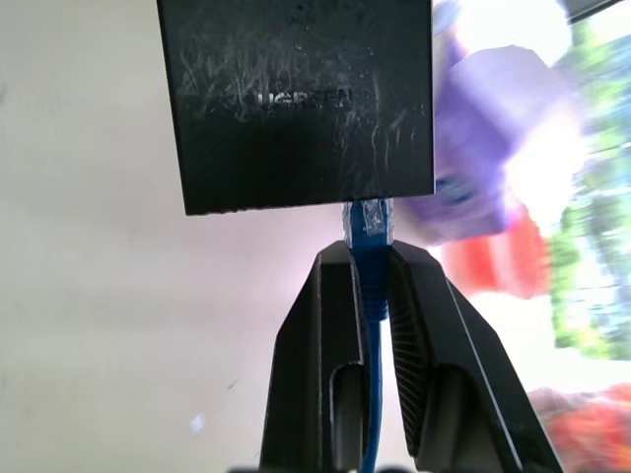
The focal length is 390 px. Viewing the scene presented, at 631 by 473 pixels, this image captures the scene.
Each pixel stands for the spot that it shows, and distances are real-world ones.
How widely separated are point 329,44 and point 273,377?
0.057 metres

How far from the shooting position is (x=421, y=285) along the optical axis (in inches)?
2.85

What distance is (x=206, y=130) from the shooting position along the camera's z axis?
6.9 cm

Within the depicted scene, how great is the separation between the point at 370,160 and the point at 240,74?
0.028m

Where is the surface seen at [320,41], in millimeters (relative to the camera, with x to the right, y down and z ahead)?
(2, -34, 68)

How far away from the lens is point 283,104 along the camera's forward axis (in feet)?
0.231

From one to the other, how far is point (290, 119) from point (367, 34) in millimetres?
20

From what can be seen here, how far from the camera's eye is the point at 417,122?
0.241 feet

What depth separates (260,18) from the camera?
6.7cm

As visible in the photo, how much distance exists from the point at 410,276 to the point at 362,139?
0.091 feet

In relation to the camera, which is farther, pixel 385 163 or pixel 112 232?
pixel 112 232

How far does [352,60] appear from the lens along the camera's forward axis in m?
0.070

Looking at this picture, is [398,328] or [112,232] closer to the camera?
[398,328]

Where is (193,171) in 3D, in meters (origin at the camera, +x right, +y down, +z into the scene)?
(-0.021, -0.012, 0.070)

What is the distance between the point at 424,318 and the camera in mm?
65

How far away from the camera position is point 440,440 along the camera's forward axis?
64 mm

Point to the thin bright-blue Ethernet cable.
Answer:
[372,297]
